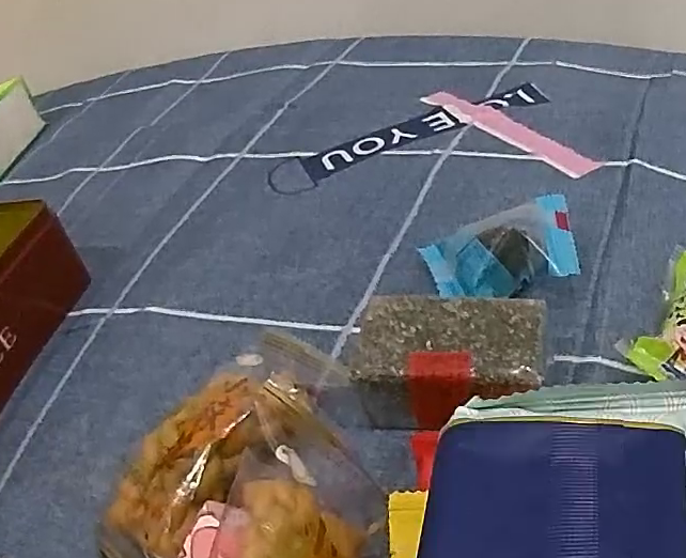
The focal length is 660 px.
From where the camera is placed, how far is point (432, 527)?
0.11 metres

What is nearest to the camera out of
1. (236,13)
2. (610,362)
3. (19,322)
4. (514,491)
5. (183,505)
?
(514,491)

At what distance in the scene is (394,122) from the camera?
369mm

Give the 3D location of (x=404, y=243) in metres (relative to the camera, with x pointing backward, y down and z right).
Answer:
(-0.279, -0.015, 0.025)

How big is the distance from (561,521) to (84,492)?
0.601ft

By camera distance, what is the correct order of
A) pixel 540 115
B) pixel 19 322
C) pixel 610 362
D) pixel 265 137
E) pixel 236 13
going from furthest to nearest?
pixel 236 13 > pixel 265 137 > pixel 540 115 > pixel 19 322 > pixel 610 362

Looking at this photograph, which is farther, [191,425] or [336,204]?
[336,204]

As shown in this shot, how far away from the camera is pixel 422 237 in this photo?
27.9cm

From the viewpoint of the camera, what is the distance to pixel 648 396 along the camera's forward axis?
130 millimetres

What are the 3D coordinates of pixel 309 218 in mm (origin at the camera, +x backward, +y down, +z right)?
(-312, -29, -17)

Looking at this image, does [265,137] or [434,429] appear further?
[265,137]

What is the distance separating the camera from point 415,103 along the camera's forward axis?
0.38 metres

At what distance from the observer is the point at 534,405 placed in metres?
0.13

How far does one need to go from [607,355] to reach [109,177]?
338mm

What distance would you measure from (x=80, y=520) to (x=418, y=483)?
0.414 feet

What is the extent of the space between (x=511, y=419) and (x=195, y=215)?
0.25 meters

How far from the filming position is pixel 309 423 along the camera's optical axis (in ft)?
0.69

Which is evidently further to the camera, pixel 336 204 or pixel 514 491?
pixel 336 204

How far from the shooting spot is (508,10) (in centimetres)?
43.5

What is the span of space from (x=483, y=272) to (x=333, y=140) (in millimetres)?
169

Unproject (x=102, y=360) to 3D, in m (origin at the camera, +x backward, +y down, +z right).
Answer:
(-0.277, 0.029, -0.107)

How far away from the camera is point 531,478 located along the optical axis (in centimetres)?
11.7

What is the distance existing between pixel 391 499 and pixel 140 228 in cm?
24.0
